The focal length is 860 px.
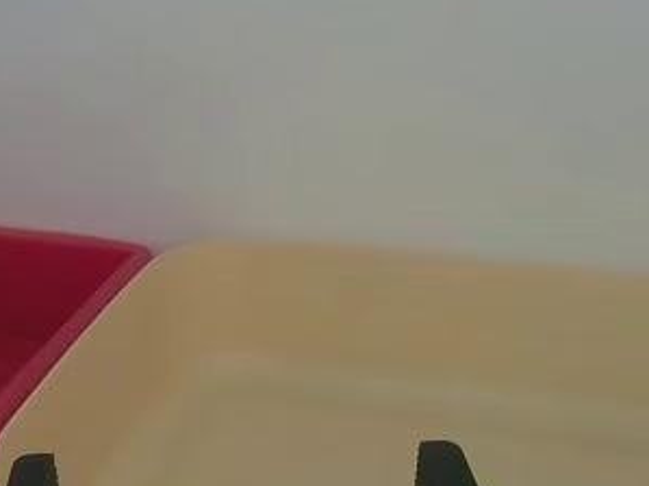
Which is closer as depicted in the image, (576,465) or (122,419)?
(122,419)

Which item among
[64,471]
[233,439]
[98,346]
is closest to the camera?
[64,471]

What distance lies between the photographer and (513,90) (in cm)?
42.0

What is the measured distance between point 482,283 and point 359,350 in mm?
76

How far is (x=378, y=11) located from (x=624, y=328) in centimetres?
19.6

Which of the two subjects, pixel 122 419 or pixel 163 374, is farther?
pixel 163 374

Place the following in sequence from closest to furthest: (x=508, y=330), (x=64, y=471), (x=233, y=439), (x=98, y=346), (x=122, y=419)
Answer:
(x=64, y=471)
(x=98, y=346)
(x=122, y=419)
(x=233, y=439)
(x=508, y=330)

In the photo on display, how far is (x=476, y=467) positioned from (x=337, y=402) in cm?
8.0

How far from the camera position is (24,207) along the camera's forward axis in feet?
1.59

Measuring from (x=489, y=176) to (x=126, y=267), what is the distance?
189 mm

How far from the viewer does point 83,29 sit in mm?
442

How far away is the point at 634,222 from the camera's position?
43.0 centimetres

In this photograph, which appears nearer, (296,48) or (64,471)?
(64,471)

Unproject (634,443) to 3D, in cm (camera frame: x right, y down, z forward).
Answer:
(15.1, 10.0, 43.9)

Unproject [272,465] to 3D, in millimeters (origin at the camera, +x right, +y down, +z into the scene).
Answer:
(-25, 107, 406)

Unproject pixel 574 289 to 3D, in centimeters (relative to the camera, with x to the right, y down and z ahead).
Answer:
(12.2, 2.4, 44.1)

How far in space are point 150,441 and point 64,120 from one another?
7.27 inches

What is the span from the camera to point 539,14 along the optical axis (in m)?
0.41

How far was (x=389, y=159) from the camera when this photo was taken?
17.44 inches

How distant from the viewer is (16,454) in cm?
28.8

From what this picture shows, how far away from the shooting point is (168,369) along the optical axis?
443 millimetres

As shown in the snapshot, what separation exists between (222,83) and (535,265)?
0.599 feet

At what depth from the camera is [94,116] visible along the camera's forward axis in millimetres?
459
